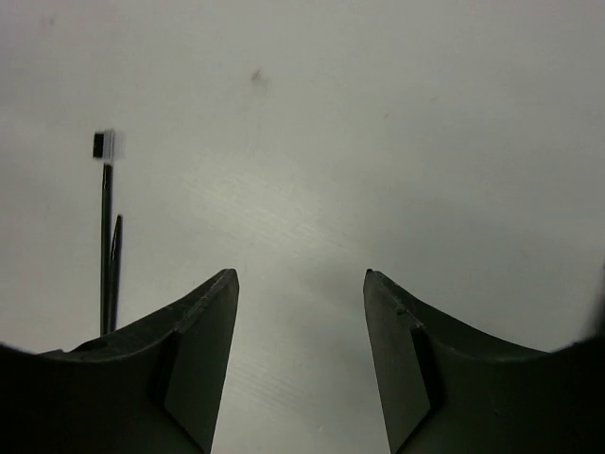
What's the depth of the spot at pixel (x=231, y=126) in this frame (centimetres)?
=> 28.9 centimeters
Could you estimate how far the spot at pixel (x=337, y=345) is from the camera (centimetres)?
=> 27.2 centimeters
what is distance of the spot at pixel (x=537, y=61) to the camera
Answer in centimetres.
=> 28.0 centimeters
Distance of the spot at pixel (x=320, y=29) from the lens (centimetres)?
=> 29.2 centimeters
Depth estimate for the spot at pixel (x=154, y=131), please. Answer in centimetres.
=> 29.3 centimeters
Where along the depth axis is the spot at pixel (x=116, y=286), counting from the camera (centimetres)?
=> 28.5 centimeters
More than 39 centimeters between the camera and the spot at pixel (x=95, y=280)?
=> no
